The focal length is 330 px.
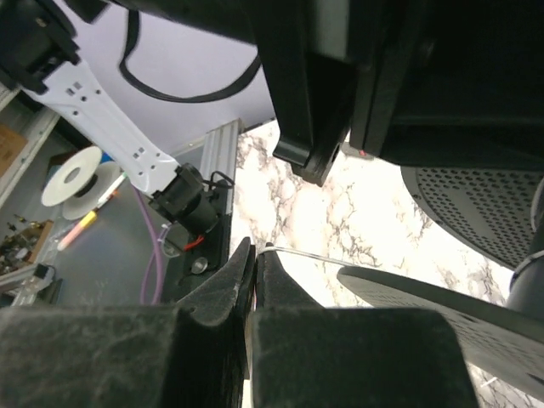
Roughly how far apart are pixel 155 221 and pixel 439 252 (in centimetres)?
53.4

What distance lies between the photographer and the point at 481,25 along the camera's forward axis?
68 millimetres

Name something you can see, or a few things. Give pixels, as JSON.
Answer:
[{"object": "white cable", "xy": [303, 253]}]

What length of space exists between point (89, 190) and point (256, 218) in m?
0.57

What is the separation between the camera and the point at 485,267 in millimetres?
360

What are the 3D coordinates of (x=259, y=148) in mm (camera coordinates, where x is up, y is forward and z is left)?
(119, 682, 31)

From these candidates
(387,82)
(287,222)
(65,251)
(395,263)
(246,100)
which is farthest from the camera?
(65,251)

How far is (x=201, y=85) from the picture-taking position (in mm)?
717

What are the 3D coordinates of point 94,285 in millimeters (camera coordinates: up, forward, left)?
(-158, 665, 362)

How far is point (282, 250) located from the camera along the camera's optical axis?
1.594ft

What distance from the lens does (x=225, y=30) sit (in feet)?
0.26

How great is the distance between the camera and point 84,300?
0.65 metres

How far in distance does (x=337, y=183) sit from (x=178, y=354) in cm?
50.7

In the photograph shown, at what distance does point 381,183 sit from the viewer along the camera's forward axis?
49.0 centimetres

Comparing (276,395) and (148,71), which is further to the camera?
(148,71)

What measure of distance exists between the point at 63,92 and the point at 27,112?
2.69m

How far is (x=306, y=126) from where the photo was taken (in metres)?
0.08

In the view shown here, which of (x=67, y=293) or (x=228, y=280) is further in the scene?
(x=67, y=293)
